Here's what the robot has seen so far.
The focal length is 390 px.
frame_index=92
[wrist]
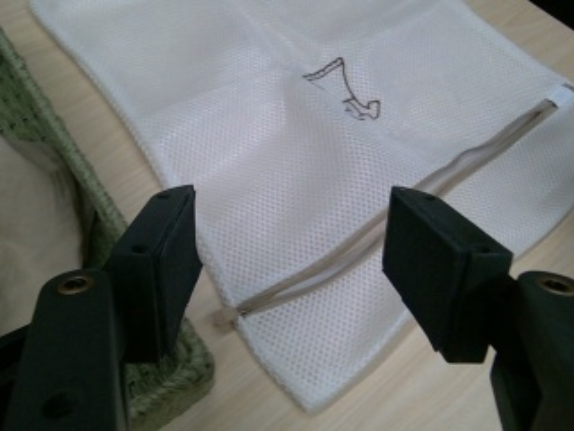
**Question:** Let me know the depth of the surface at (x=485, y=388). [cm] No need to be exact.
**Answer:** 27

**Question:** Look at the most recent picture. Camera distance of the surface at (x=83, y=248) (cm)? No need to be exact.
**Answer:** 24

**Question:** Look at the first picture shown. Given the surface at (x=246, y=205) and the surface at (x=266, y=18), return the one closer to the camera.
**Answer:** surface at (x=246, y=205)

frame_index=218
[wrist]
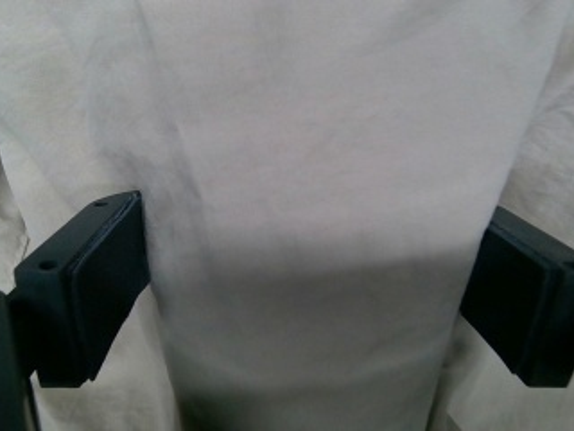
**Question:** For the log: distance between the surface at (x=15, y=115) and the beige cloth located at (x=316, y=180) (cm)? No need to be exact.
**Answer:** 8

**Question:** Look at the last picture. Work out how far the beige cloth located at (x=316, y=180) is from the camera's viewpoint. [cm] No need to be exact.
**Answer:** 9

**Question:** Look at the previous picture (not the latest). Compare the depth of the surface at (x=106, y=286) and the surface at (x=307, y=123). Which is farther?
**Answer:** surface at (x=307, y=123)

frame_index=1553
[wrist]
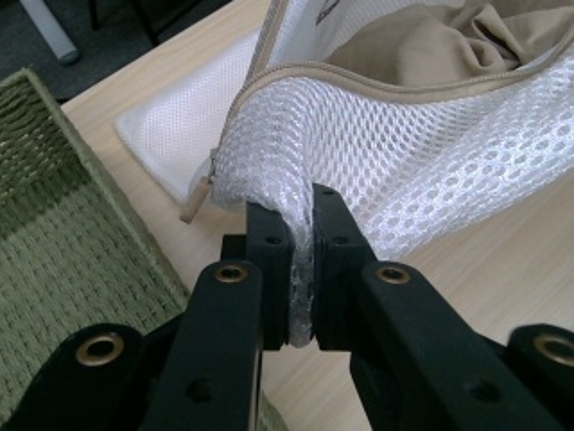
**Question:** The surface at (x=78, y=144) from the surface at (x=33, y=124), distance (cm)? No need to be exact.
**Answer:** 10

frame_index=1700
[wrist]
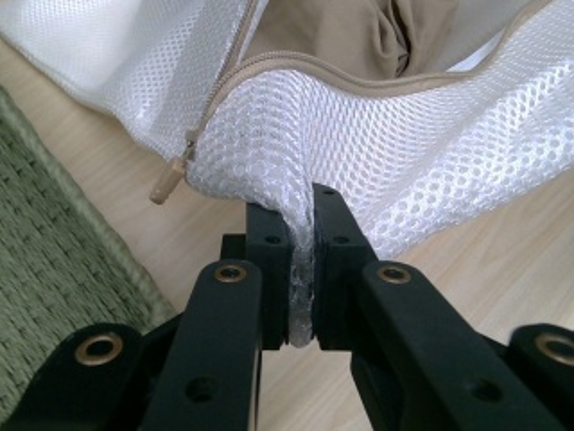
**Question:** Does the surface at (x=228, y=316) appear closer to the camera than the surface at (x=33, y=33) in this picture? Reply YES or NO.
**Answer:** YES

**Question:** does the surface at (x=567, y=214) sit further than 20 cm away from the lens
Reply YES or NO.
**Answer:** YES

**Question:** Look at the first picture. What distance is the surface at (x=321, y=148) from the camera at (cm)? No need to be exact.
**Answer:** 32

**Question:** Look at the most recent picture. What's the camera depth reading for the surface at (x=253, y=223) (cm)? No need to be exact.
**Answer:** 10

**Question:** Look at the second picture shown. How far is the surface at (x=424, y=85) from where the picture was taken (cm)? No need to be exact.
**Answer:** 9

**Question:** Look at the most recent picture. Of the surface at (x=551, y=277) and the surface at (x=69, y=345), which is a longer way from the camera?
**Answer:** surface at (x=551, y=277)

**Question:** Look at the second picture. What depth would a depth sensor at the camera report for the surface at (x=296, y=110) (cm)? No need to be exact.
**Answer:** 9

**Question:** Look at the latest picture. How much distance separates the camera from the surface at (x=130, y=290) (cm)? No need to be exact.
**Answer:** 24

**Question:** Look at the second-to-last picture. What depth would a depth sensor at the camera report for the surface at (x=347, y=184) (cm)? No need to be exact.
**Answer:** 16

